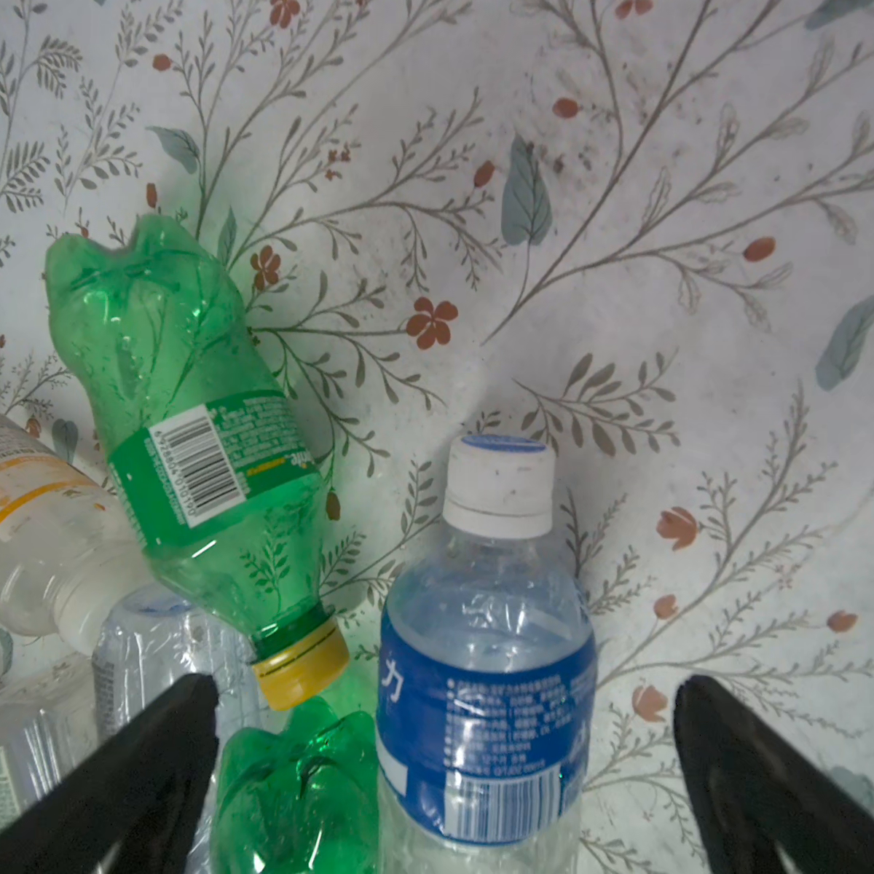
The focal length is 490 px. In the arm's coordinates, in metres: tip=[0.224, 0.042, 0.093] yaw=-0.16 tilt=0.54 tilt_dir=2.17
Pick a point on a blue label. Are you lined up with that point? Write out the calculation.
Blue label: pixel (481, 738)
Spot straight below the gripper: (495, 623)
Gap right in the picture: about -0.001 m
Gap up in the picture: about -0.024 m
Picture right, in the arm's axes = (cos(yaw), sin(yaw)) = (cos(-0.16), sin(-0.16)) = (0.987, -0.159)
Picture up, in the arm's axes = (-sin(yaw), cos(yaw)) = (0.159, 0.987)
Move = gap right * picture right + gap up * picture up = -0.001 * (0.987, -0.159) + (-0.024) * (0.159, 0.987) = (-0.005, -0.024) m
New position = tip + move = (0.224, 0.042) + (-0.005, -0.024) = (0.219, 0.018) m
Length of the move = sqrt((-0.005)^2 + (-0.024)^2) = 0.025 m
Lined up (within 0.02 m)? 0.025 >= 0.02, so no
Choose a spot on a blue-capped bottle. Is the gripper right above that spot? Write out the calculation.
Blue-capped bottle: pixel (486, 668)
Spot straight below the gripper: (495, 623)
Gap right in the picture: about -0.001 m
Gap up in the picture: about -0.008 m
Picture right, in the arm's axes = (cos(yaw), sin(yaw)) = (cos(-0.16), sin(-0.16)) = (0.987, -0.159)
Picture up, in the arm's axes = (-sin(yaw), cos(yaw)) = (0.159, 0.987)
Move = gap right * picture right + gap up * picture up = -0.001 * (0.987, -0.159) + (-0.008) * (0.159, 0.987) = (-0.002, -0.008) m
New position = tip + move = (0.224, 0.042) + (-0.002, -0.008) = (0.222, 0.034) m
Length of the move = sqrt((-0.002)^2 + (-0.008)^2) = 0.008 m
Lined up (within 0.02 m)? 0.008 < 0.02, so yes
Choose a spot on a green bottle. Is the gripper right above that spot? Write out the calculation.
Green bottle: pixel (214, 468)
Spot straight below the gripper: (495, 623)
Gap right in the picture: about -0.086 m
Gap up in the picture: about 0.034 m
Picture right, in the arm's axes = (cos(yaw), sin(yaw)) = (cos(-0.16), sin(-0.16)) = (0.987, -0.159)
Picture up, in the arm's axes = (-sin(yaw), cos(yaw)) = (0.159, 0.987)
Move = gap right * picture right + gap up * picture up = -0.086 * (0.987, -0.159) + 0.034 * (0.159, 0.987) = (-0.079, 0.047) m
New position = tip + move = (0.224, 0.042) + (-0.079, 0.047) = (0.145, 0.089) m
Length of the move = sqrt((-0.079)^2 + 0.047^2) = 0.092 m
Lined up (within 0.02 m)? 0.092 >= 0.02, so no
